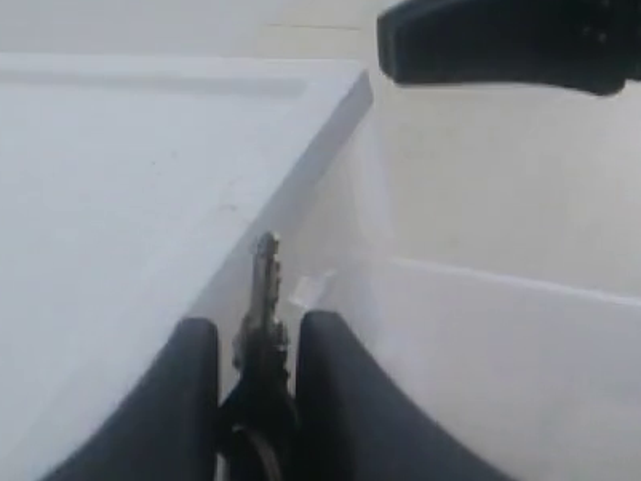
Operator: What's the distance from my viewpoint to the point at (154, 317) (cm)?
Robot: 25.0 centimetres
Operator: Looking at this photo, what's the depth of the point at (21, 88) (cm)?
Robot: 41.8 centimetres
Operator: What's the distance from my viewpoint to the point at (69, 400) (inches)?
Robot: 9.0 inches
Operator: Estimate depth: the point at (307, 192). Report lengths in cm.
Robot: 32.3 centimetres
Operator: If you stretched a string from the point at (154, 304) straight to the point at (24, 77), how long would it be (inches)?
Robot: 9.2 inches
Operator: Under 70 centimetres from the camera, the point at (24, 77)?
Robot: yes
